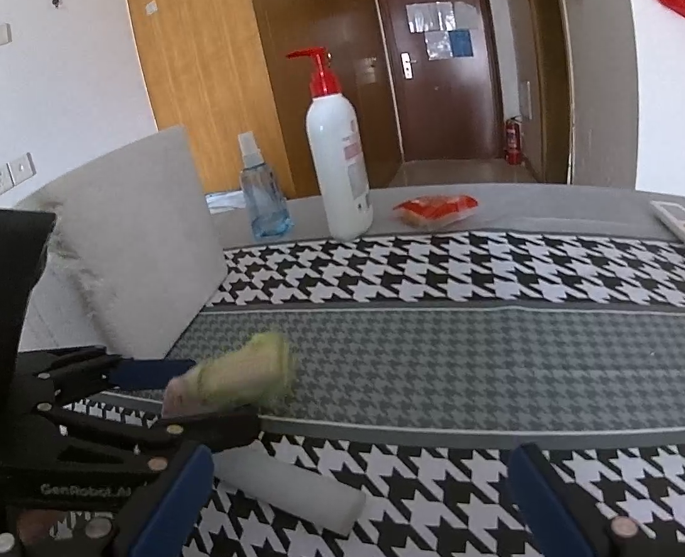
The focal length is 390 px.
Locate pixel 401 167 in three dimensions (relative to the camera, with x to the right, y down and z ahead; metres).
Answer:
(0.554, -1.091, 3.614)

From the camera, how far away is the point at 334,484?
14.8cm

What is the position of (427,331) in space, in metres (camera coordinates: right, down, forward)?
(0.055, 0.034, 0.242)

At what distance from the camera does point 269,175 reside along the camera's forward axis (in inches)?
16.62

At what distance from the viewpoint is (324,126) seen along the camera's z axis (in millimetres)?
339

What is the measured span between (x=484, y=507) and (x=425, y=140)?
385.5 cm

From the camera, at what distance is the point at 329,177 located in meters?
0.361

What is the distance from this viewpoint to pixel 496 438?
16.1cm

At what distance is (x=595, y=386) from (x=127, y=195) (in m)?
0.325

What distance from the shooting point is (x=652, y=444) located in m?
0.129

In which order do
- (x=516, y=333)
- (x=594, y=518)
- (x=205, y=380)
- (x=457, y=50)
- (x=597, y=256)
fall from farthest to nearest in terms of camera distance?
1. (x=457, y=50)
2. (x=597, y=256)
3. (x=516, y=333)
4. (x=205, y=380)
5. (x=594, y=518)

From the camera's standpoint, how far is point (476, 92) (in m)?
3.222

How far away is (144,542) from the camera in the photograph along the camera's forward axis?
5.8cm

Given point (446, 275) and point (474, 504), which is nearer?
point (474, 504)

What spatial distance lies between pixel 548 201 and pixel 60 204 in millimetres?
468

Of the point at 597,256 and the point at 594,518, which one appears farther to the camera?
the point at 597,256

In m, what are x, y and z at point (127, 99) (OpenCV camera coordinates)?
(-0.891, -0.781, 1.307)

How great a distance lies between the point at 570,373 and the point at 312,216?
14.25 inches

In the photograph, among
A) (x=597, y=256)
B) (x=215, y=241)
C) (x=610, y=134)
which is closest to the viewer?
(x=597, y=256)

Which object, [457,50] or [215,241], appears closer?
[215,241]

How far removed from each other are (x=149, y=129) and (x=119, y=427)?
1689mm

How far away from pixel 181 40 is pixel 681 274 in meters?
1.703

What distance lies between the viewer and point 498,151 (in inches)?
135.80
